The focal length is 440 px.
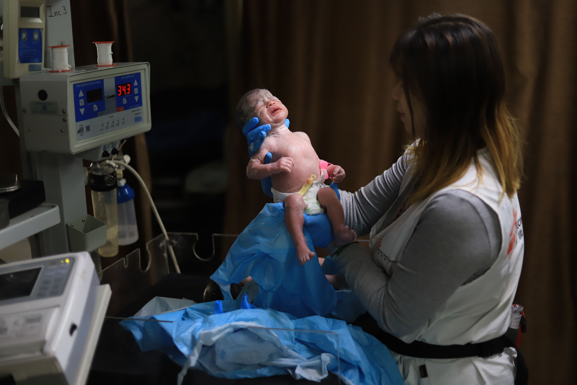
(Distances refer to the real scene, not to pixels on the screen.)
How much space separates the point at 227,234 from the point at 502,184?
142 cm

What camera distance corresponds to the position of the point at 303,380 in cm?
93

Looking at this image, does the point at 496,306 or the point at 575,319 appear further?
the point at 575,319

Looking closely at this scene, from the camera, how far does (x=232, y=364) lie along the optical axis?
944mm

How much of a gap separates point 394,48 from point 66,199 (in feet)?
3.41

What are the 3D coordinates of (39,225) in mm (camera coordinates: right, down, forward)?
(-671, 90, 1183)

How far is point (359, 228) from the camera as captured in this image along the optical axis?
4.60ft

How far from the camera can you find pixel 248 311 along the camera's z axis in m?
1.05

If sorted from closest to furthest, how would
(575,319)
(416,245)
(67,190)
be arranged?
(416,245) → (67,190) → (575,319)

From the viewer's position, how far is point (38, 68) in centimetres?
123

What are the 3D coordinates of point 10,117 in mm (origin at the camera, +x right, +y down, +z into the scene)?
(-1383, -371, 2188)

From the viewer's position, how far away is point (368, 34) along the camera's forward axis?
1.87 metres

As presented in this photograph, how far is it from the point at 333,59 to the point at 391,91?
0.95 ft

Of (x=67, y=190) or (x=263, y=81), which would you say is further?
(x=263, y=81)

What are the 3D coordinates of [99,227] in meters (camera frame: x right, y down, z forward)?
(-0.60, 0.11, 1.39)

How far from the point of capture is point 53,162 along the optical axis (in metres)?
1.29

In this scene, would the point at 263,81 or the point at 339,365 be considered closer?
the point at 339,365

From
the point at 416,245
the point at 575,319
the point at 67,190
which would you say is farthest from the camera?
the point at 575,319

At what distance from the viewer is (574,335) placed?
2.03 metres

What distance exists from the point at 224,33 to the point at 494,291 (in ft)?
5.20

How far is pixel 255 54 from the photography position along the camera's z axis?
197cm

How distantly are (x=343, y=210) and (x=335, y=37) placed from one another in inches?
37.9

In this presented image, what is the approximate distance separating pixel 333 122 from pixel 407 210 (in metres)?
1.02
